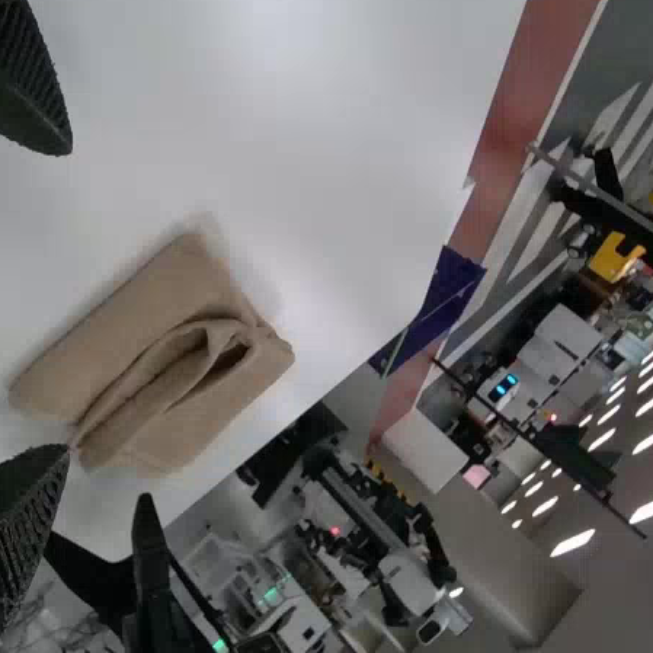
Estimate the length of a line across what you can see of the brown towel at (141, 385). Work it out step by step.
Actual span ≈ 18.2 cm
Edges: (76, 442), (244, 297)
Span in the image = √((244 - 76)² + (442 - 297)²) = 222 px
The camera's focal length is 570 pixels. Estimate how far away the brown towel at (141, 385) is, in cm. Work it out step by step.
Depth = focal length · actual span / span in the image = 570 · 18.2 / 222 = 46.7 cm
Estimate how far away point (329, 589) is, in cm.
683.3
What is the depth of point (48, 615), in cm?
324.1
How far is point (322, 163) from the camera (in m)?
0.458
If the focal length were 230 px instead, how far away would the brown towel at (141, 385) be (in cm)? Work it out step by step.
Depth = focal length · actual span / span in the image = 230 · 18.2 / 222 = 18.9 cm
